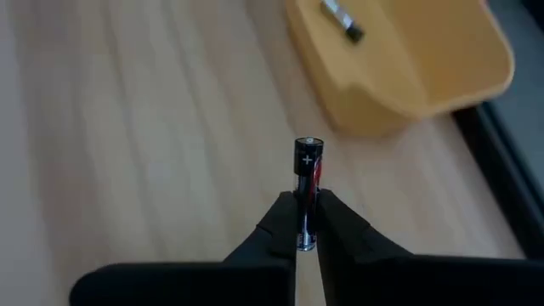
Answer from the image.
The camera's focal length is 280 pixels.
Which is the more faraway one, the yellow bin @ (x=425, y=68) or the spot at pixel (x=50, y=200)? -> the yellow bin @ (x=425, y=68)
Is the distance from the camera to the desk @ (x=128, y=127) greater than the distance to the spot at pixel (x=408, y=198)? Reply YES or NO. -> NO
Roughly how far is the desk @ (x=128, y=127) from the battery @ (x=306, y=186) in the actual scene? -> approximately 11.7 centimeters
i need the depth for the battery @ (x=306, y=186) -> approximately 9.9 centimeters
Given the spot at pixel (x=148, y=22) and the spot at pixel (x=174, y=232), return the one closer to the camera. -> the spot at pixel (x=174, y=232)
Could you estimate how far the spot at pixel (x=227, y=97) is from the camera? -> approximately 17.9 centimeters
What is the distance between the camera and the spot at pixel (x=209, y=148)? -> approximately 16.6 centimeters
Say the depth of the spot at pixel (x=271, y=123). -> approximately 17.9 centimeters
